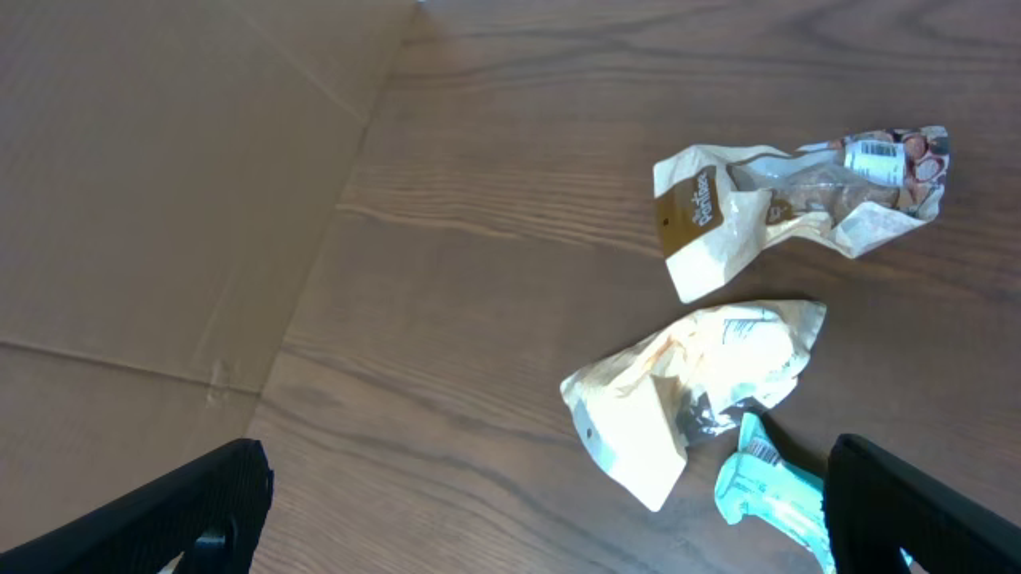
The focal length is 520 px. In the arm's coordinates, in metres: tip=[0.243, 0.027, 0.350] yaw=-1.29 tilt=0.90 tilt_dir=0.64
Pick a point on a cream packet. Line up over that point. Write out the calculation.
Cream packet: at (849, 192)
Where the gripper would land: (698, 484)
Offset right in the image ≈ 0.134 m
Offset up in the image ≈ 0.202 m
Image right, in the arm's axes = (cos(yaw), sin(yaw)) = (cos(-1.29), sin(-1.29)) = (0.277, -0.961)
Image up, in the arm's axes = (-sin(yaw), cos(yaw)) = (0.961, 0.277)
Move = offset right × image right + offset up × image up = 0.134 × (0.277, -0.961) + 0.202 × (0.961, 0.277) = (0.231, -0.073) m
Target = tip + move = (0.243, 0.027) + (0.231, -0.073) = (0.474, -0.046) m
Length of the move = √(0.231² + (-0.073)²) = 0.242 m
Already lined up (within 0.02 m)? 0.242 ≥ 0.02, so no
